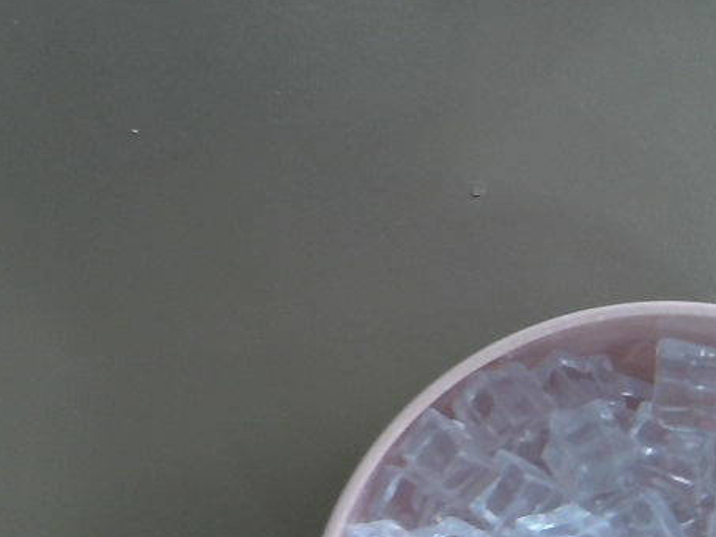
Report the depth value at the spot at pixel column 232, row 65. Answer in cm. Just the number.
29.7

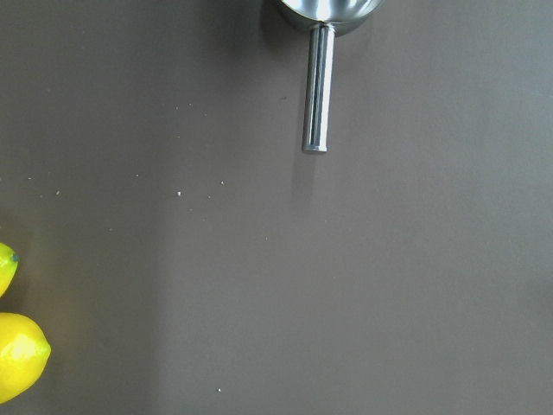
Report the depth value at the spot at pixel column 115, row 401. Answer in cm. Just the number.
34.3

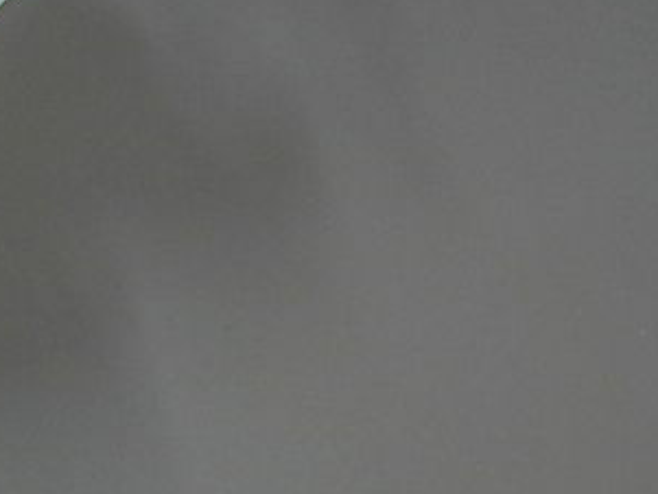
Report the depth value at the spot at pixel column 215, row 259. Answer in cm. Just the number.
36.1

